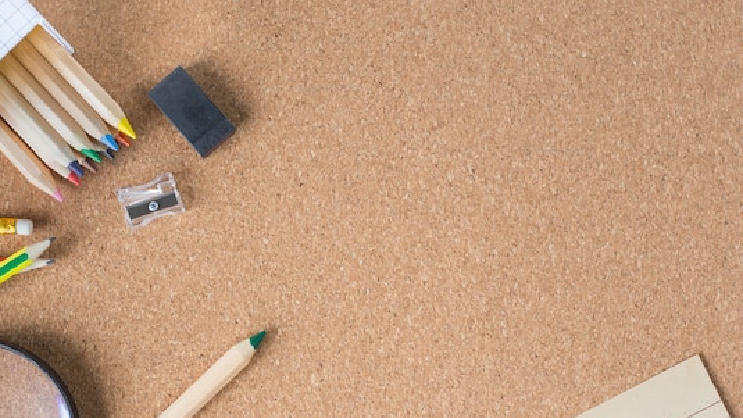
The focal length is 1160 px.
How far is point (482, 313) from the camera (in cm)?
52.5
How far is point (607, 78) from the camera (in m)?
0.535
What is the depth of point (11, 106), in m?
0.483
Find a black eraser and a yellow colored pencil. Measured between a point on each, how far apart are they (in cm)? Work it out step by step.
Black eraser: pixel (192, 111), depth ≈ 51.5 cm
Yellow colored pencil: pixel (81, 79), depth ≈ 48.1 cm
Difference across the image ≈ 4.3 cm
Depth difference = 51.5 − 48.1 = 3.4 cm
Distance = √(difference across the image² + depth difference²) = √(4.3² + 3.4²) = 5.5 cm
